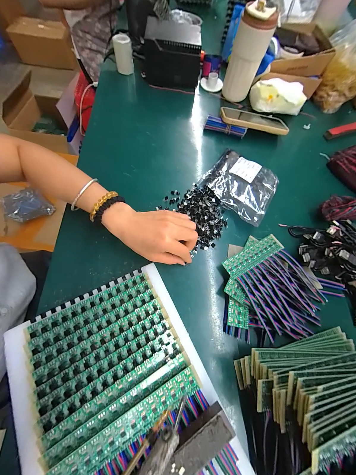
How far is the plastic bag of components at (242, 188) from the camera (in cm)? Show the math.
Edge pixels: (203, 174), (265, 214)
True size ≈ 15.4 cm
Size in the image = √((265 − 203)² + (214 − 174)²) = 74 px
Focal length ≈ 170 px
Depth = focal length × true size / size in the image = 170 × 15.4 / 74 = 35.4 cm
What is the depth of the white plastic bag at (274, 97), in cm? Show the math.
Edge pixels: (249, 93), (307, 99)
True size ≈ 15.4 cm
Size in the image = √((307 − 249)² + (99 − 93)²) = 58 px
Depth = focal length × true size / size in the image = 170 × 15.4 / 58 = 45.1 cm
